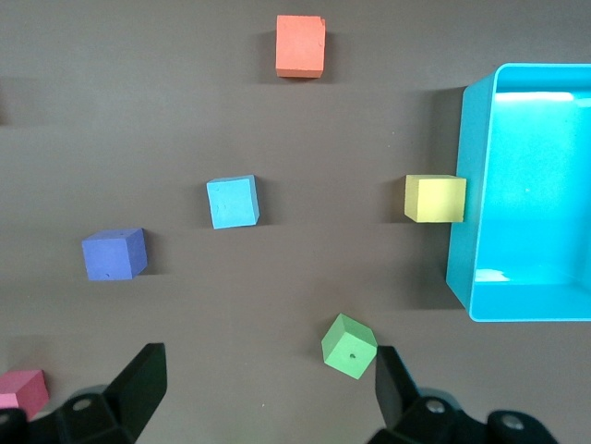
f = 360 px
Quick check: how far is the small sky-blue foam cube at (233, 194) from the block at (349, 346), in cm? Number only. 27.6
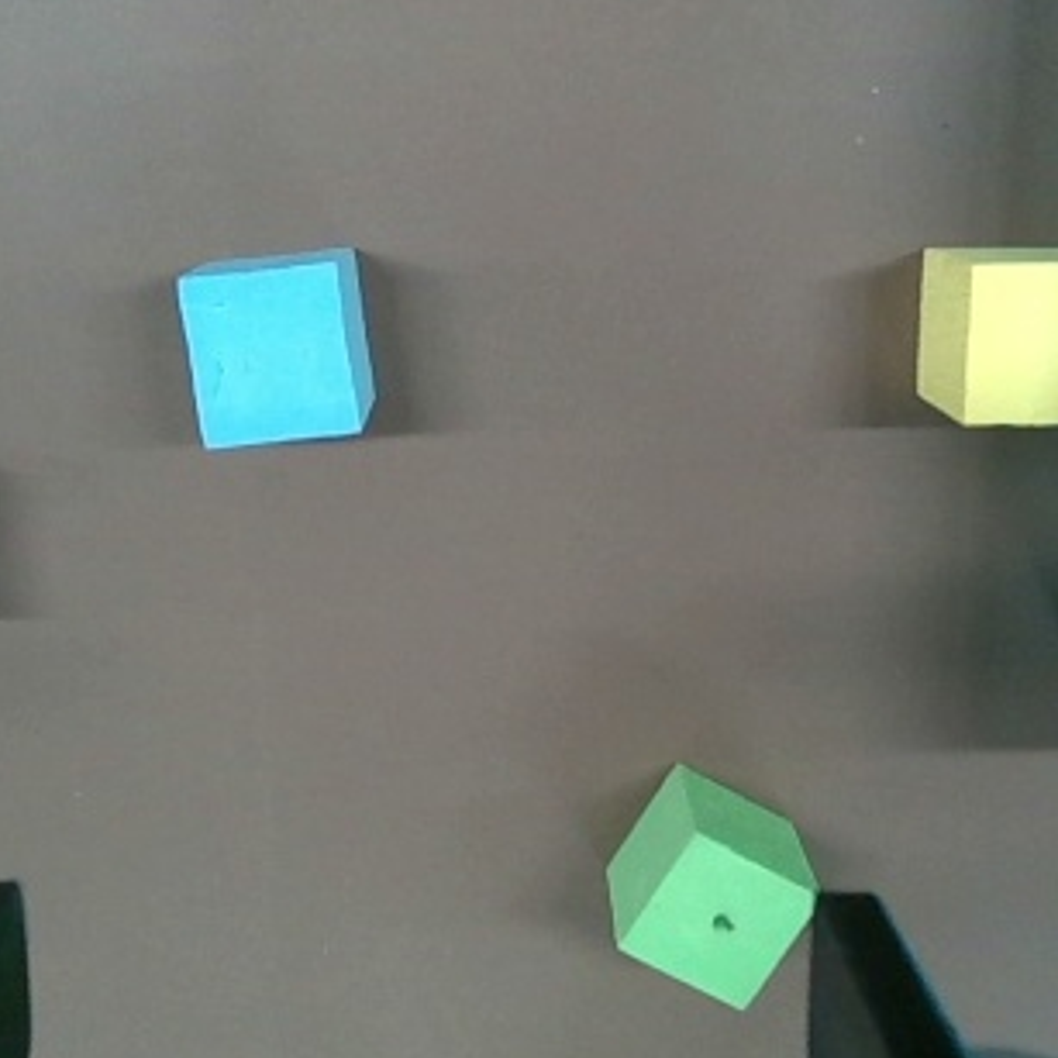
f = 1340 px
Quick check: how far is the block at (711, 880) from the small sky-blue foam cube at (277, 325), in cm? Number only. 27.2
